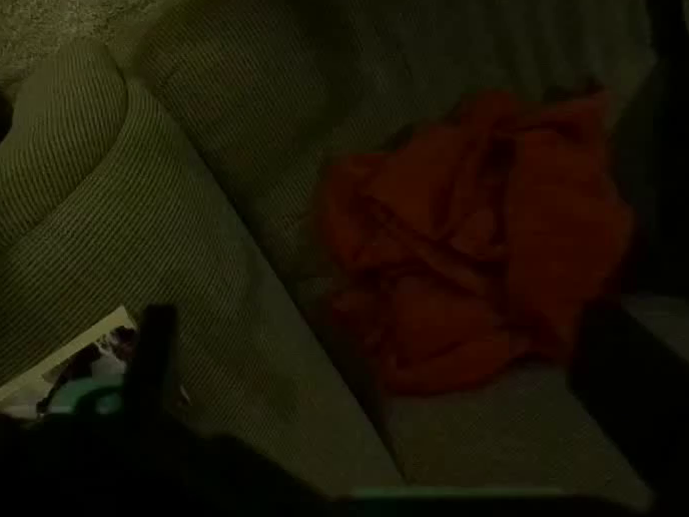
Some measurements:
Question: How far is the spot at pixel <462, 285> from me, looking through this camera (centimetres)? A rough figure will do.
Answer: About 96 cm.

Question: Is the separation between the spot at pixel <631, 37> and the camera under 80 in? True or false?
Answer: True.

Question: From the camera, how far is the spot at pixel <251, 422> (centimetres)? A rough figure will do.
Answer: About 75 cm.

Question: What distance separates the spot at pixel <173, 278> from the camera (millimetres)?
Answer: About 692 mm.

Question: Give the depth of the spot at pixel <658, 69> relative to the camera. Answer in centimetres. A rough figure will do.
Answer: About 106 cm.

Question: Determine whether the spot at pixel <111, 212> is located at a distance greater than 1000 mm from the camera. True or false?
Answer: False.

